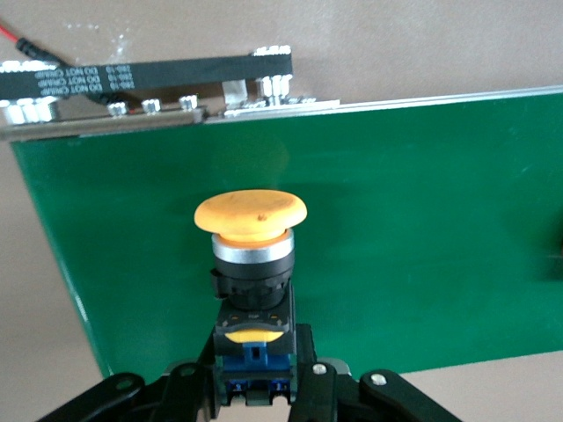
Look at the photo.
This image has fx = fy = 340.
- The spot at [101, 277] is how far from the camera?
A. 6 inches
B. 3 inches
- A. 6 inches
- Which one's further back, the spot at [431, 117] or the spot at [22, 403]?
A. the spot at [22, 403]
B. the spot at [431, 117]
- A. the spot at [22, 403]
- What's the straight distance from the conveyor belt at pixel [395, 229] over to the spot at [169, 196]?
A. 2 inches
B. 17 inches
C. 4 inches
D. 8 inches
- C. 4 inches
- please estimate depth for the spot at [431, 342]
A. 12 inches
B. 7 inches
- B. 7 inches
